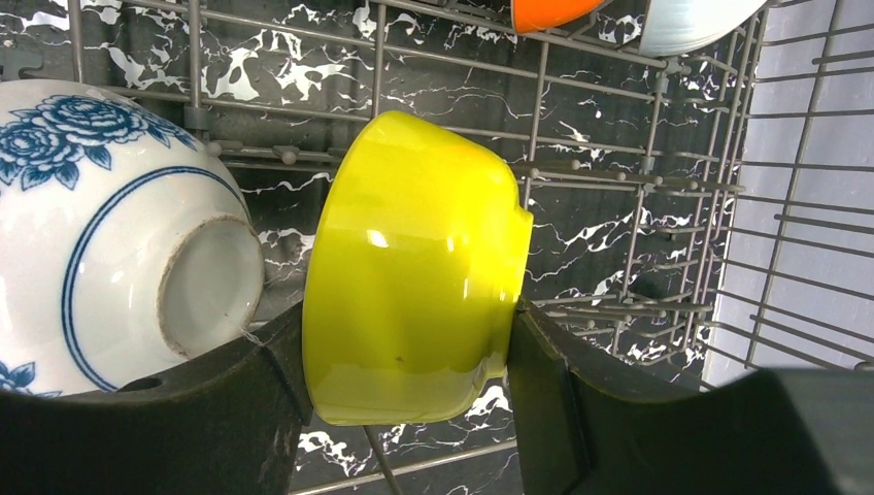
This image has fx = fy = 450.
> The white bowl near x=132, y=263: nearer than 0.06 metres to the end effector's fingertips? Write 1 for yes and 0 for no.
0
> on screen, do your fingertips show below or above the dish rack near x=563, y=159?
below
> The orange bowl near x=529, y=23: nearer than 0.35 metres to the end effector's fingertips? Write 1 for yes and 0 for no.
1
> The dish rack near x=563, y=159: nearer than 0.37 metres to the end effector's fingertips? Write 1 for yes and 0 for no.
1
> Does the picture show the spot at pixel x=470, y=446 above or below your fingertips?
below
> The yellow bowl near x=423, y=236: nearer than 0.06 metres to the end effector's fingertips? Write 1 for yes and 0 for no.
1
